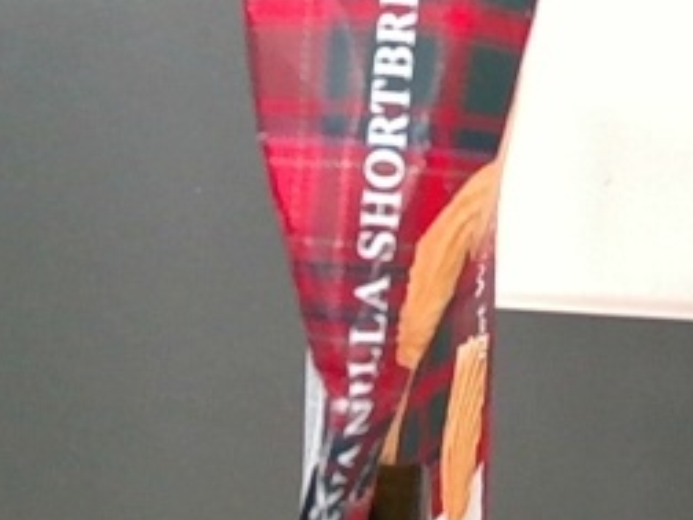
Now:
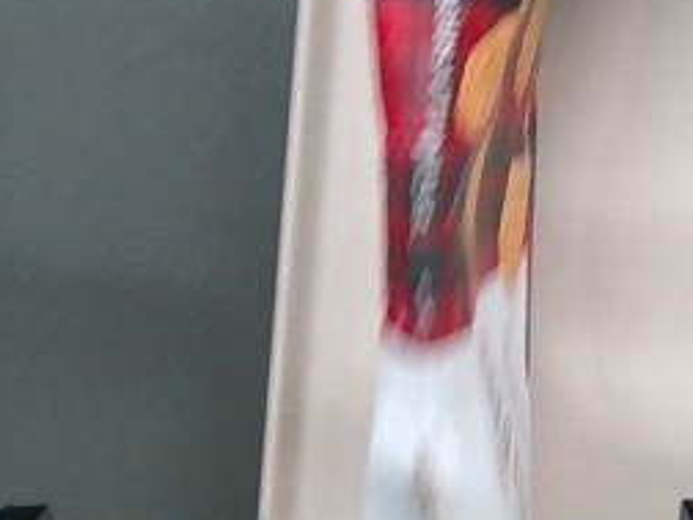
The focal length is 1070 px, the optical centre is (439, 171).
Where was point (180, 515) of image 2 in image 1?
[249, 243]
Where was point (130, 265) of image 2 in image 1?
[210, 64]
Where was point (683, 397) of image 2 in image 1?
[596, 141]
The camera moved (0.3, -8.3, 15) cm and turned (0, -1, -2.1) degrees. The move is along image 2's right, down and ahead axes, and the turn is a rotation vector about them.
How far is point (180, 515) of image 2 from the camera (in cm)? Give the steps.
In image 1: (249, 243)
Lens distortion: small
Without the rotation = (249, 243) rotated by (0, 1, 2.1) degrees = (266, 236)
Shift in y = 236 − 515 = -279 px
Pixels from centre = 236 − 171 = 65 px
Depth = (focal length × move down − pixels from centre × move ahead) ÷ shift = (1070 × (-8.3) − 65 × 15) ÷ (-279) = (-8881 − 975) ÷ (-279) = -9856 ÷ (-279) = 35.3 cm
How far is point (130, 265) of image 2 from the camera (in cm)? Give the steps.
In image 1: (210, 64)
Lens distortion: small
Without the rotation = (210, 64) rotated by (0, 1, 2.1) degrees = (234, 56)
Shift in y = 56 − 265 = -209 px
Pixels from centre = 56 − 171 = -115 px
Depth = (focal length × move down − pixels from centre × move ahead) ÷ shift = (1070 × (-8.3) − (-115) × 15) ÷ (-209) = (-8881 − (-1725)) ÷ (-209) = -7156 ÷ (-209) = 34.2 cm
